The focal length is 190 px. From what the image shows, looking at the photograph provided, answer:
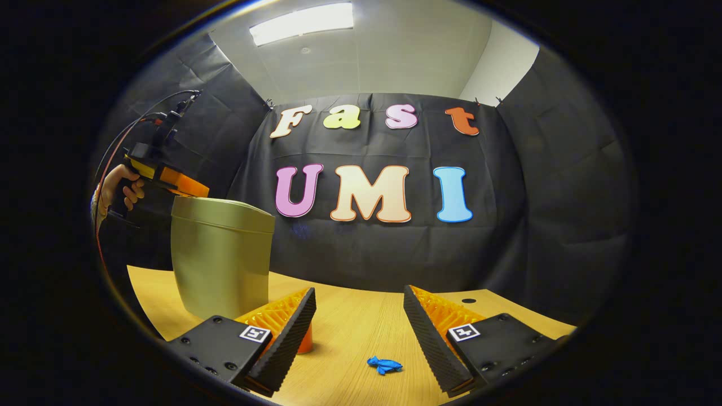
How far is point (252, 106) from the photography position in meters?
1.045

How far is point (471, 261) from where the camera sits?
0.671 meters

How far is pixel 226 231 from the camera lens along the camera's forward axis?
0.237 meters

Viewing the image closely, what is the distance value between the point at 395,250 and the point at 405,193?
0.301 m

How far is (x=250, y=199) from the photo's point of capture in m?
1.000

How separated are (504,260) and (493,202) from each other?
0.329m

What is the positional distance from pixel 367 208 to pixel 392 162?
29.3 centimetres

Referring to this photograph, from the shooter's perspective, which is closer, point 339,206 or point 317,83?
point 339,206

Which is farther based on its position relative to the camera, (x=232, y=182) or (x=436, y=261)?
(x=232, y=182)

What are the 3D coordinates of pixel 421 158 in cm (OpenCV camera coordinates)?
(29.7, -29.0, 83.8)

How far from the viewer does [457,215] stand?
72.4cm

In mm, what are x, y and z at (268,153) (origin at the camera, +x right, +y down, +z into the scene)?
(-661, -442, 1072)

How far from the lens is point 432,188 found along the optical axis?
784 millimetres

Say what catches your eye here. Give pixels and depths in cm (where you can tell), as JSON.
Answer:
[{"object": "crumpled paper", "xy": [384, 365]}, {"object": "bin", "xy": [223, 254], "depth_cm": 22.5}, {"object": "pop can", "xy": [305, 341]}]

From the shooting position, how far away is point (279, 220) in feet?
3.058

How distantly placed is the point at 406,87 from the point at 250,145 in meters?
1.622

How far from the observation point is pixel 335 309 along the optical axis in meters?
0.467

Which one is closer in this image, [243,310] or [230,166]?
[243,310]
